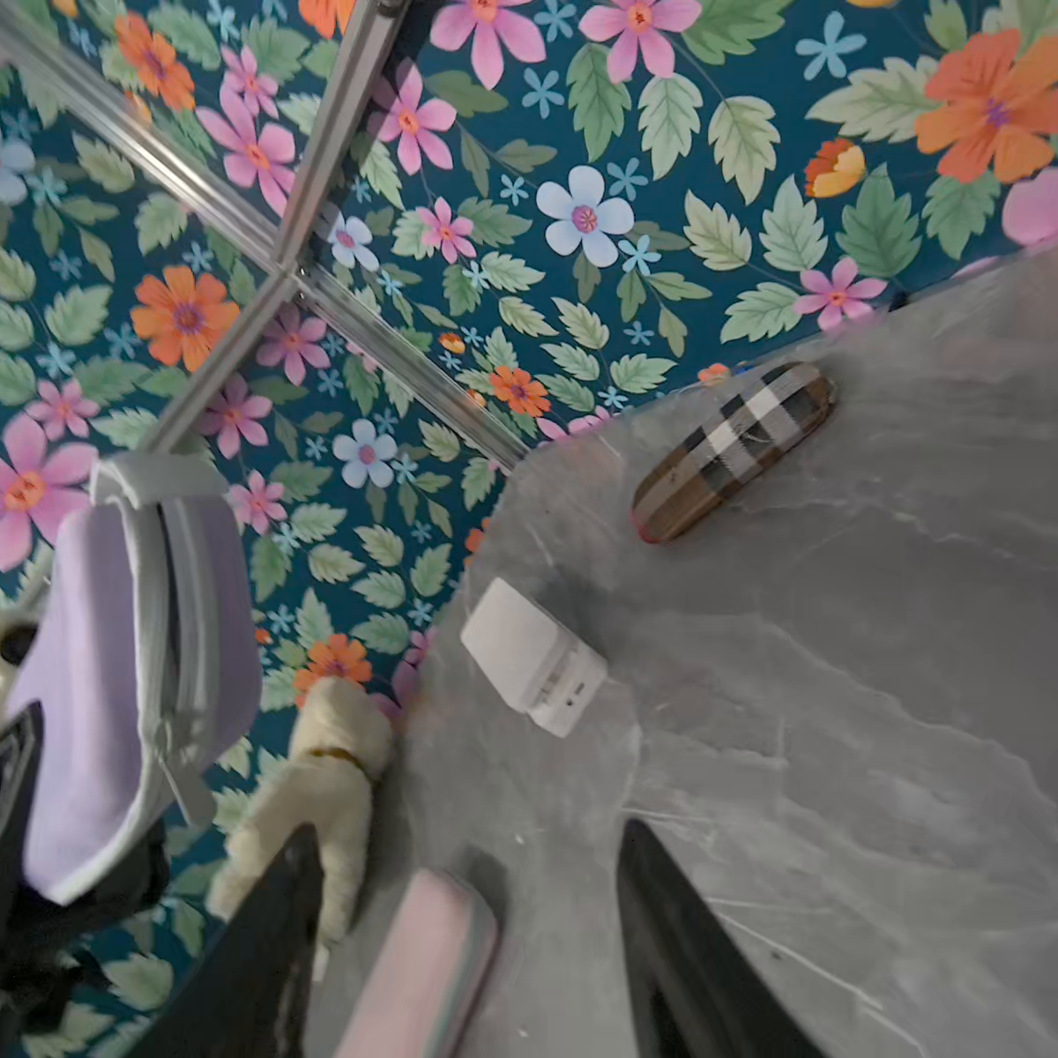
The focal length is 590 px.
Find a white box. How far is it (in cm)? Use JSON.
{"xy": [529, 654], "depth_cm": 44.2}
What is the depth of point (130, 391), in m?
0.678
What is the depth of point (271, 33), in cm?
51.2
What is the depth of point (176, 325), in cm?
70.5
